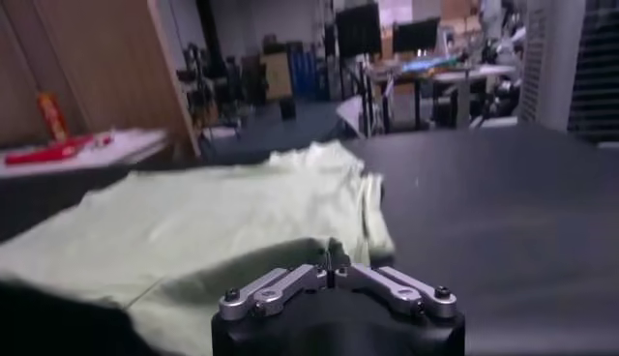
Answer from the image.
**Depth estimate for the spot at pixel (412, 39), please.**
Approx. 144.8 in.

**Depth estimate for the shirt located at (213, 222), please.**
Approx. 17.1 in.

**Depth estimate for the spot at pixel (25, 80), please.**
Approx. 70.1 in.

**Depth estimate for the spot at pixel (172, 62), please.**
Approx. 46.4 in.

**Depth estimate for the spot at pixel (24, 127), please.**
Approx. 70.8 in.

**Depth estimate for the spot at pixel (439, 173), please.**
Approx. 19.8 in.

